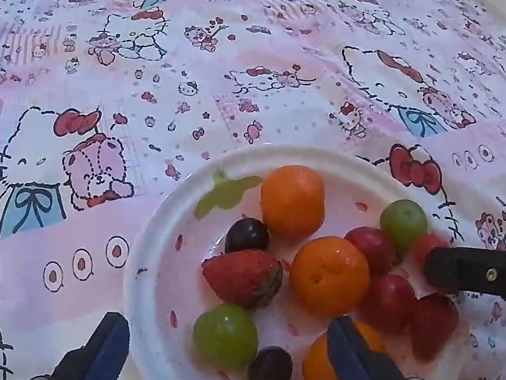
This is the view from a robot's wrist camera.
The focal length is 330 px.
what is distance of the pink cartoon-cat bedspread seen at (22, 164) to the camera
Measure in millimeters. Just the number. 209
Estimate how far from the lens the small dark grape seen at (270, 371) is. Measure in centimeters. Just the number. 14.9
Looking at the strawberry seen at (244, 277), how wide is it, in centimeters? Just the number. 3.8
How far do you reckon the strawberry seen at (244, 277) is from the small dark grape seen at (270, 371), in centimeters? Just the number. 4.9
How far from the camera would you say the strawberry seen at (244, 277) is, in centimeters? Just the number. 16.3
